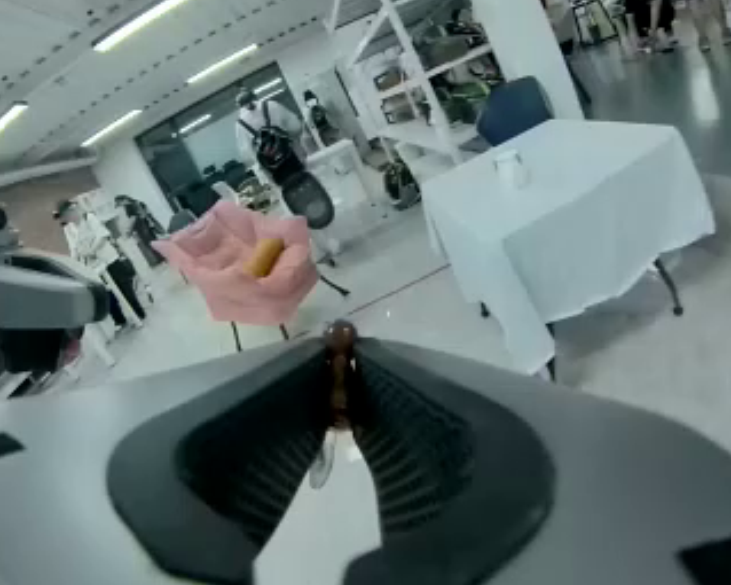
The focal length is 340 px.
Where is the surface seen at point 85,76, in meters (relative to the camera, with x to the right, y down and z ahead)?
(-3.534, -2.387, 2.952)

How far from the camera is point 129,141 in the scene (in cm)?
453.8

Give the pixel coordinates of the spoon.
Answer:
[335,395]

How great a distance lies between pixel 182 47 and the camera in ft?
11.900

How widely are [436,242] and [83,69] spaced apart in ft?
14.700

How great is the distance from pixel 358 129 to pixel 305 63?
1.404 meters

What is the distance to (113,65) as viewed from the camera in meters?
3.070

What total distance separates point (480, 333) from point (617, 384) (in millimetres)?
607

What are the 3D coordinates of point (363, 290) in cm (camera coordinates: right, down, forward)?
(-1.5, -1.2, 230.8)

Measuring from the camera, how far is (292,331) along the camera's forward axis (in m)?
2.237

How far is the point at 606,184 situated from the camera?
71.3cm

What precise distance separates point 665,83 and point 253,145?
346.7 cm

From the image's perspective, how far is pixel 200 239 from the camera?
202.2 centimetres

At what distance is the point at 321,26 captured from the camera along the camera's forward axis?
429.5 cm

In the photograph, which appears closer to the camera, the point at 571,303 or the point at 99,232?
the point at 571,303

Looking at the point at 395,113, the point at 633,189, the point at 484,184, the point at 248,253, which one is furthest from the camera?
the point at 395,113

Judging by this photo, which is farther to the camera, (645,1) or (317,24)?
(317,24)

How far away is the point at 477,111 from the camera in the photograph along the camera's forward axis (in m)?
1.796

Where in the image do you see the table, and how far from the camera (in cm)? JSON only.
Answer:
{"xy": [580, 212], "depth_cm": 73.5}
